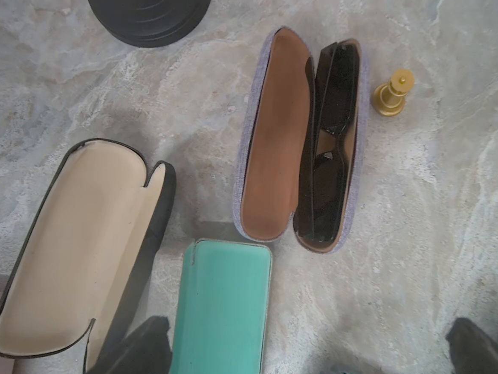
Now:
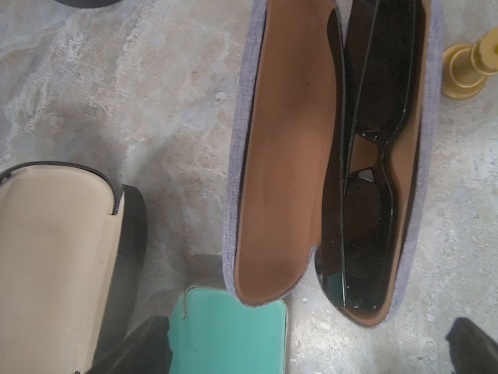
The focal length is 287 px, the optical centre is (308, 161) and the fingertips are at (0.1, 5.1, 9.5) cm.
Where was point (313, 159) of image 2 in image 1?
[293, 147]
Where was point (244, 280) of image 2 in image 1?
[246, 223]
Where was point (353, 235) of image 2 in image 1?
[320, 204]
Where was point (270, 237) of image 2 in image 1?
[263, 200]
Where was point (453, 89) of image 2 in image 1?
[383, 108]
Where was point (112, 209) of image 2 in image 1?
[144, 182]
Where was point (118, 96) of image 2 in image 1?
[158, 105]
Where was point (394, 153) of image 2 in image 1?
[345, 142]
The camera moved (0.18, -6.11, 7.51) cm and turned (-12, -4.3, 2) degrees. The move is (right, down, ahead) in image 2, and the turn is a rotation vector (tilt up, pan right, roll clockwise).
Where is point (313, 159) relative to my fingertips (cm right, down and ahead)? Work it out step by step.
In image 1: (293, 147)
Lens distortion: small
With the camera's turn undone = (293, 147) rotated by (12, 4.3, -2) degrees = (313, 85)
Shift in y = 85 − 159 = -74 px
Pixels from centre = 85 − 161 = -76 px
Depth = (focal length × move down − pixels from centre × move ahead) / shift = (287 × (-6.11) − (-76) × 7.51) / (-74) = (-1753.57 − (-570.76)) / (-74) = -1182.81 / (-74) = 16.0 cm
Right of the camera = (x − centre x) × depth / focal length = (313 − 308) × 16.0 / 287 = 0.3 cm
Down from the camera = (y − centre y) × depth / focal length = (159 − 161) × 16.0 / 287 = -0.1 cm
From the fingertips = (right, down, depth) − fingertips = (0.3, -0.1, 16.0) − (0.1, 5.1, 9.5) = (0.2, -5.2, 6.5) cm
Would closing now pinch that exact spot? no
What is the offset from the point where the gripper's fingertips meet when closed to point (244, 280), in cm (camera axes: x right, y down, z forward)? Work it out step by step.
In image 1: (246, 223)
Lens distortion: small
With the camera's turn undone = (246, 223) rotated by (12, 4.3, -2) degrees = (271, 163)
Shift in y = 163 − 280 = -117 px
Pixels from centre = 163 − 161 = 2 px
Depth = (focal length × move down − pixels from centre × move ahead) / shift = (287 × (-6.11) − 2 × 7.51) / (-117) = (-1753.57 − 15.02) / (-117) = -1768.59 / (-117) = 15.1 cm
Right of the camera ≈ -3.3 cm
Down from the camera ≈ 5.8 cm
From the fingertips = (right, down, depth) − fingertips = (-3.3, 5.8, 15.1) − (0.1, 5.1, 9.5) = (-3.4, 0.7, 5.6) cm
Would closing now pinch that exact spot? no
